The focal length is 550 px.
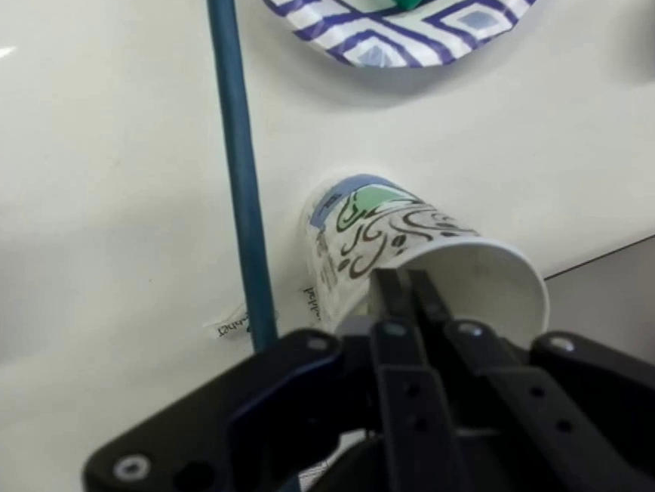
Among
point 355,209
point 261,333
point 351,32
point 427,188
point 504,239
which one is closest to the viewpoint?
point 261,333

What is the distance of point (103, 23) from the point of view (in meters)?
0.231

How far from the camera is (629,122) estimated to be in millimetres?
326

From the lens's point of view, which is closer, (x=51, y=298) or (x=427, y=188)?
(x=51, y=298)

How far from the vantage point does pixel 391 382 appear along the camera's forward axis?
10.0 cm

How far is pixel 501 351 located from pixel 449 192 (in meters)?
0.204

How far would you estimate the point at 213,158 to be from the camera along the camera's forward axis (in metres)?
0.270

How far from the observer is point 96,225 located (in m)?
0.270

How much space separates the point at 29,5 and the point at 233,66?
118mm

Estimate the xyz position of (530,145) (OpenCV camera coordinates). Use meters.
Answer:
(0.112, -0.056, 0.315)

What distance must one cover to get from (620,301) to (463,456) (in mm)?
292

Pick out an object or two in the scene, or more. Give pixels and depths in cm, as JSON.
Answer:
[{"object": "cup", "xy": [372, 230], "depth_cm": 22.4}]

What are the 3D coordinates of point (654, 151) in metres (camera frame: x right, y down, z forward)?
(0.193, -0.056, 0.340)

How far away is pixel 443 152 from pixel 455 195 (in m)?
0.028

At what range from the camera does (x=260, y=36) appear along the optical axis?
0.250m

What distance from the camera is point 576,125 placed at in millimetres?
317

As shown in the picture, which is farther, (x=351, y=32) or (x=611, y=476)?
(x=351, y=32)

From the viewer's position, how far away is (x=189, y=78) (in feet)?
0.821
